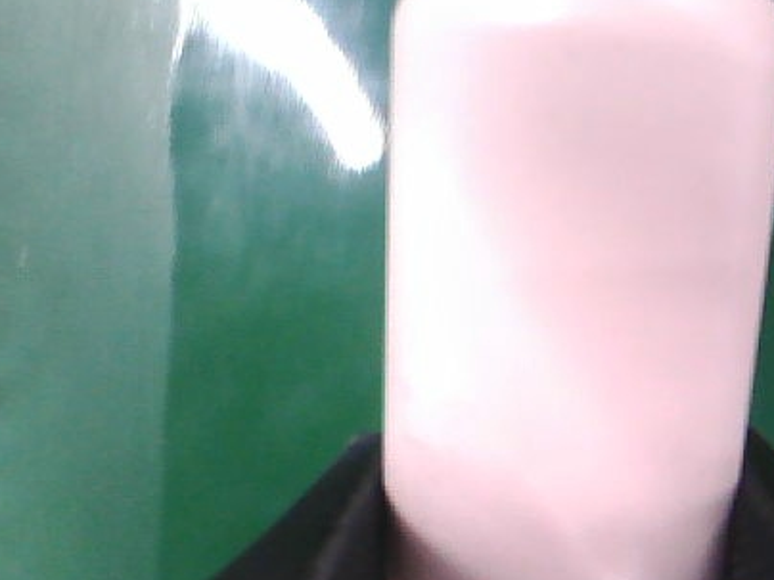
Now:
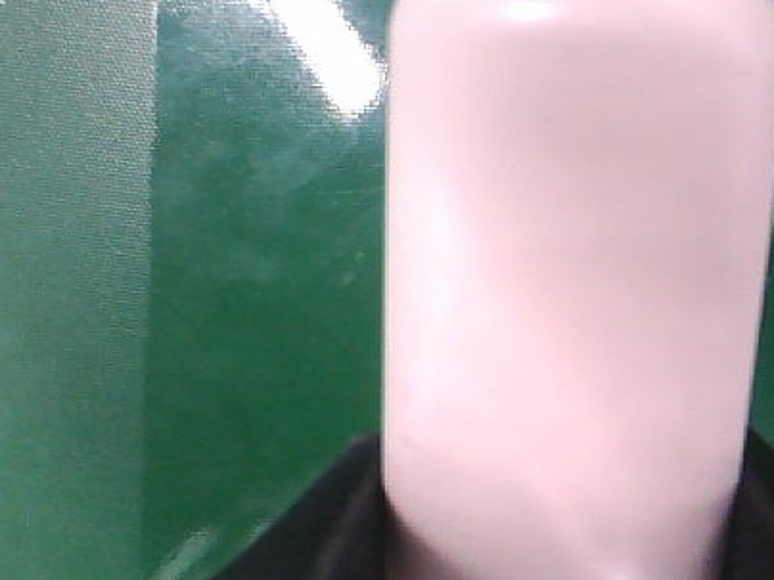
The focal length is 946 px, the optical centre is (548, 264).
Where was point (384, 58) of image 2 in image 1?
hidden
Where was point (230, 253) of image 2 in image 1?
[242, 489]
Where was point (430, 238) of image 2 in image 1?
moved
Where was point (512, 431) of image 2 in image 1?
moved
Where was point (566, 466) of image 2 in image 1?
moved
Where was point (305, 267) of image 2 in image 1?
hidden
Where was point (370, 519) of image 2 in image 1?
on the gripper
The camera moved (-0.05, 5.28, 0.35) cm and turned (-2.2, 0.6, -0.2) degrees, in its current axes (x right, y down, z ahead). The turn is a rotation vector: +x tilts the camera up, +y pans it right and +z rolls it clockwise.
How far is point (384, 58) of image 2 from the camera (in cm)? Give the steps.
In image 1: hidden, so can't triangulate
Depth by eye ≈ 23.8 cm
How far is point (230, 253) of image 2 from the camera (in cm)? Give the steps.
In image 1: (242, 489)
Lens distortion: small
Corrected for the turn = (242, 489) rotated by (2.2, -0.6, 0.2) degrees = (233, 451)
Disparity in y = 451 − 253 = 198 px
Pixels from centre = 451 − 264 = 187 px
Depth = (focal length × move down − pixels from centre × move ahead) ÷ disparity = (946 × 5.28 − 187 × 0.35) ÷ 198 = (4994.88 − 65.45) ÷ 198 = 4929.43 ÷ 198 = 24.9 cm
